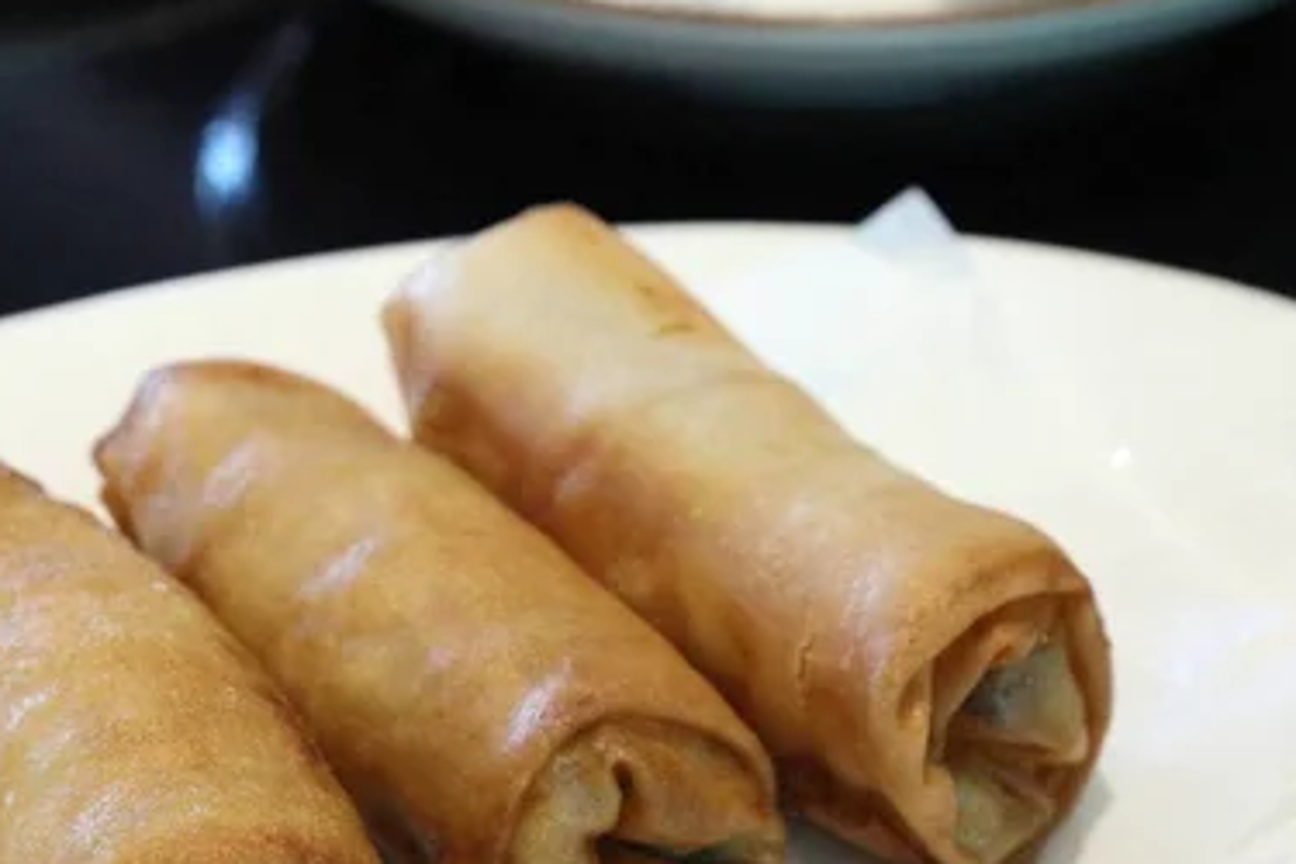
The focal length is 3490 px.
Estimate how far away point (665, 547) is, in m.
0.356
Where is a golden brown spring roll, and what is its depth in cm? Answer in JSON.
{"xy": [765, 547], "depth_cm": 34.7}
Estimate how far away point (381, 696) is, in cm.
34.1
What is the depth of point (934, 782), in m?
0.330
